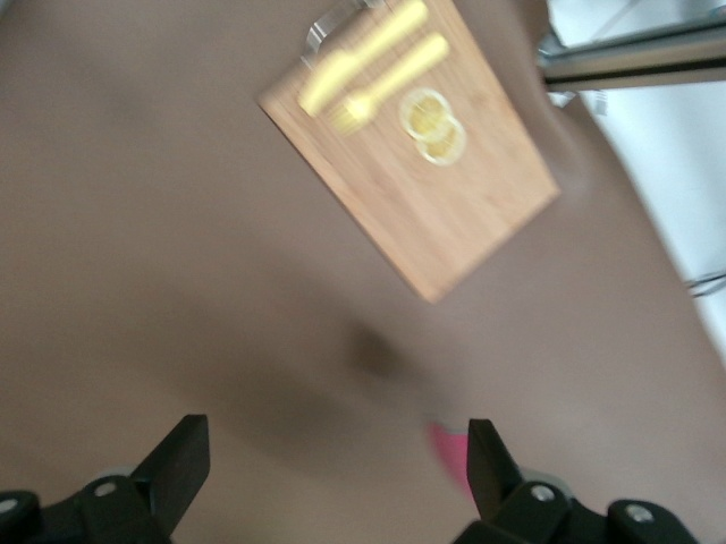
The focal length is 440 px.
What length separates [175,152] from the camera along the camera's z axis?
0.481 meters

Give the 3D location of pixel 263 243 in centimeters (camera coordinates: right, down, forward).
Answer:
(-12.6, -4.1, 53.9)

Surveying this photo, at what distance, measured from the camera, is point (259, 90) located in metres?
0.483

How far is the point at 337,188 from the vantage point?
0.530 meters

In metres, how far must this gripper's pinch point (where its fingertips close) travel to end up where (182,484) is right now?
0.057

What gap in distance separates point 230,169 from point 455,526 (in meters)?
0.720

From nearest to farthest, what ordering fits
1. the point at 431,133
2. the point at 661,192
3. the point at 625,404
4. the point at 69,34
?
the point at 69,34, the point at 431,133, the point at 661,192, the point at 625,404

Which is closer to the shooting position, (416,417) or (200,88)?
(200,88)

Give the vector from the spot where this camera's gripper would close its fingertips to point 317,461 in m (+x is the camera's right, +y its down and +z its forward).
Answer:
(-0.065, 0.218, 0.500)

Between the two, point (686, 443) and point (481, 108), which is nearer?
point (481, 108)

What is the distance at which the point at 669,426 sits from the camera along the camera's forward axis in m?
0.865

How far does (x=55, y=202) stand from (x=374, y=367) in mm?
440

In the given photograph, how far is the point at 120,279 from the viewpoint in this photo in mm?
509

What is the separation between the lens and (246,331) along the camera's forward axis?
57.0 cm

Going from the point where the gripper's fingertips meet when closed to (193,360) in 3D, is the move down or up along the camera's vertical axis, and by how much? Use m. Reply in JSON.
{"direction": "down", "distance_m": 0.046}

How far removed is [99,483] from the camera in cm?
11.3

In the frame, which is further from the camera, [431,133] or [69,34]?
[431,133]

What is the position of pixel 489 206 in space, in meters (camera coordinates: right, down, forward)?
(0.165, -0.094, 0.591)

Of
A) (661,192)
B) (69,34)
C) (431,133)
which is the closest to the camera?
(69,34)

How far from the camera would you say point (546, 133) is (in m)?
0.587

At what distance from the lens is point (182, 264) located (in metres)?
0.522

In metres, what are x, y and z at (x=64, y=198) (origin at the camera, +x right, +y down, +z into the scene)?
(-0.325, -0.084, 0.467)

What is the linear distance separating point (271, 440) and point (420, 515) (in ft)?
1.041

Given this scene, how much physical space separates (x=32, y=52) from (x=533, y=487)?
0.549 metres

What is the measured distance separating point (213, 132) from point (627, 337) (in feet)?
2.376

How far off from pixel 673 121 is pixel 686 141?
1.70 inches

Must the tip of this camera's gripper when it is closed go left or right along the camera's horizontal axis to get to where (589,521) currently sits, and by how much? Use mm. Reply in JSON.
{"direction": "right", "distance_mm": 62}
